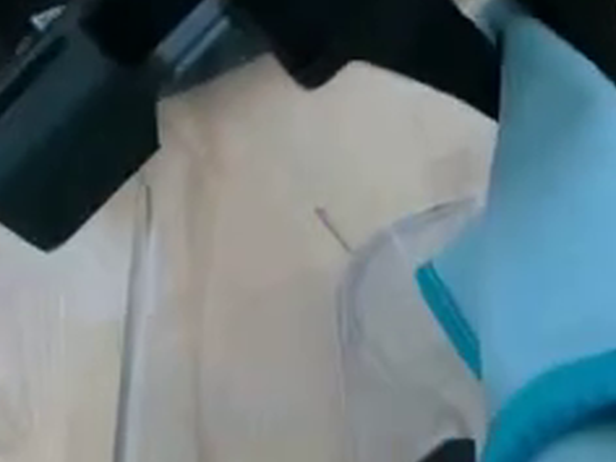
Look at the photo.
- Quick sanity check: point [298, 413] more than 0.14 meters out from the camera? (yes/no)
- Yes.
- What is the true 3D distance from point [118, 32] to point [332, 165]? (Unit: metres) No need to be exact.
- 0.16 meters.
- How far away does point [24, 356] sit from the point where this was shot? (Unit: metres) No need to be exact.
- 0.33 meters.
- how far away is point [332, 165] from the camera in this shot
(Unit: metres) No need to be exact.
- 0.32 meters.
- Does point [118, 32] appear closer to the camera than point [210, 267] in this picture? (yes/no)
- Yes.
